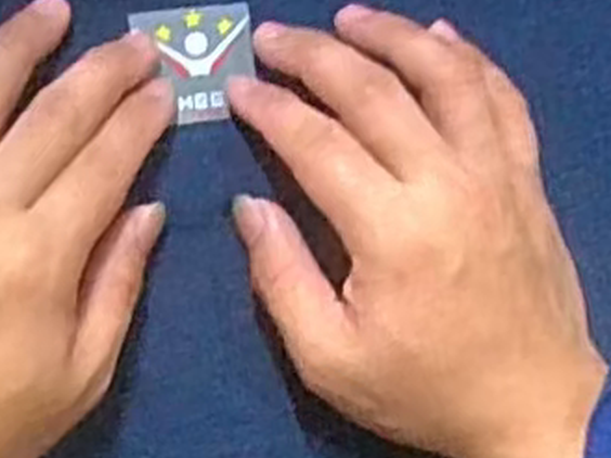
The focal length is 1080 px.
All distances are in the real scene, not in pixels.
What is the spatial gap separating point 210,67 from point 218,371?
105 millimetres

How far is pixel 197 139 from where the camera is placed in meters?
0.370

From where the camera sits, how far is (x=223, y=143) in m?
0.372

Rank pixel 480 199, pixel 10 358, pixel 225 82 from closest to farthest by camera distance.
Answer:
1. pixel 10 358
2. pixel 480 199
3. pixel 225 82

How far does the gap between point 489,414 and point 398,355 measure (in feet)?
0.107

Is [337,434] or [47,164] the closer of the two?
[47,164]

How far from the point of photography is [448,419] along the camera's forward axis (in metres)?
0.336

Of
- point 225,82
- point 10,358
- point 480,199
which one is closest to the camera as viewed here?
point 10,358

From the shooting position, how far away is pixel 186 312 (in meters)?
0.369

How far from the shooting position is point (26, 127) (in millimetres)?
323

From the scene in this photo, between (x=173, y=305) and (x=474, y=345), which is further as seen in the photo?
(x=173, y=305)

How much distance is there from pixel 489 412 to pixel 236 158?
0.391 ft

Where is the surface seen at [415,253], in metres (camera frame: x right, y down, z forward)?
(0.032, 0.007, 0.326)

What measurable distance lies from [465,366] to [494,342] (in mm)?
12

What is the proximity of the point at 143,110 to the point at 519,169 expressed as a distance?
12.4 cm

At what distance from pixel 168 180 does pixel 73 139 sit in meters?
0.047

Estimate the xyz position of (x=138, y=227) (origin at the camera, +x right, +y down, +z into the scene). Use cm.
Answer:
(-5.4, -0.1, 35.0)

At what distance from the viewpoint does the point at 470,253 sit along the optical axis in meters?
0.331

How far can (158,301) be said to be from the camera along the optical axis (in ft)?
1.205

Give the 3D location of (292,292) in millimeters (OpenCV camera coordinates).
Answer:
(-4, 20, 350)

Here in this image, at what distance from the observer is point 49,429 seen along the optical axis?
0.322 meters

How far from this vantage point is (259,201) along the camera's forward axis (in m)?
0.362

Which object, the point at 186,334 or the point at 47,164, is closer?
the point at 47,164
